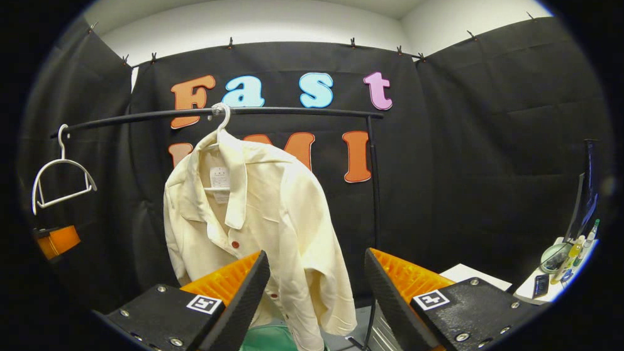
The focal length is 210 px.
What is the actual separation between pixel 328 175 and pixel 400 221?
0.593 metres

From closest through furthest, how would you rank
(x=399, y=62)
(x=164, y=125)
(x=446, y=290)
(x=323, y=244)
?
(x=446, y=290) → (x=323, y=244) → (x=164, y=125) → (x=399, y=62)

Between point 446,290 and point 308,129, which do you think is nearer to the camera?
point 446,290

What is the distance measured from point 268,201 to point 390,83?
4.059 ft

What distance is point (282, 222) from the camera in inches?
11.84

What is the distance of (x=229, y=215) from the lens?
33.5 centimetres

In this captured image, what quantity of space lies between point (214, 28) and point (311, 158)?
52.17 inches

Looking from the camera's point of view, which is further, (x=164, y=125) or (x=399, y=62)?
(x=399, y=62)

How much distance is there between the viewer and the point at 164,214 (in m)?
0.396

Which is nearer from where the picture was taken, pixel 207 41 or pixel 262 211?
pixel 262 211

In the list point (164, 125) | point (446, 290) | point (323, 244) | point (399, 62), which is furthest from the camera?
point (399, 62)

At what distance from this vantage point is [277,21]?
1.105 m

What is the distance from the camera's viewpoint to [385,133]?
111.8 centimetres

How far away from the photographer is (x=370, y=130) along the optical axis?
557mm

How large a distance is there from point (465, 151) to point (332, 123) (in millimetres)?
859

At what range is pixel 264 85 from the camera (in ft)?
3.254

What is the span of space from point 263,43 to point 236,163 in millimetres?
1162

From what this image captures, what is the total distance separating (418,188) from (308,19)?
174.7 centimetres

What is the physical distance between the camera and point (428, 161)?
1178 mm

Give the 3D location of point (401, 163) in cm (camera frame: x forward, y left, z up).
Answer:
(114.2, -54.7, 7.9)

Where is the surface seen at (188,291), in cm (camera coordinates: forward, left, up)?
(7.6, 6.8, -7.4)

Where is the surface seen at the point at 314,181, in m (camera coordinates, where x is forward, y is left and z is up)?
(0.324, -0.004, -0.011)

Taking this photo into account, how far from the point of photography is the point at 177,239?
0.355 m
